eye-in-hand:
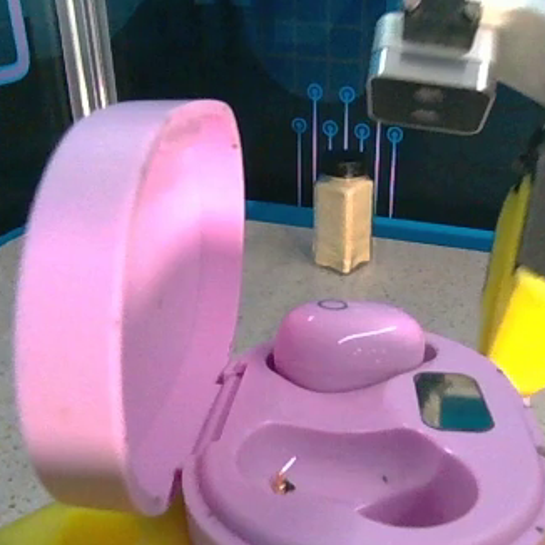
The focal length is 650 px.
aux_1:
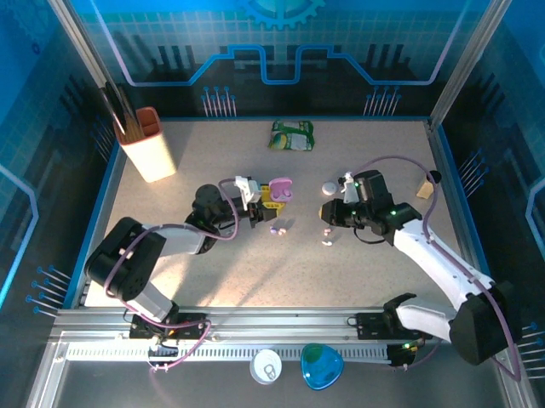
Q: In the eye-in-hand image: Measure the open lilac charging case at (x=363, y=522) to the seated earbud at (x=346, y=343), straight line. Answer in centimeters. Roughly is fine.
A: Approximately 3 centimetres
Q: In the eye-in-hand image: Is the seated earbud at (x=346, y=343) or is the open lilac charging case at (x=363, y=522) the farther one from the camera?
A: The seated earbud
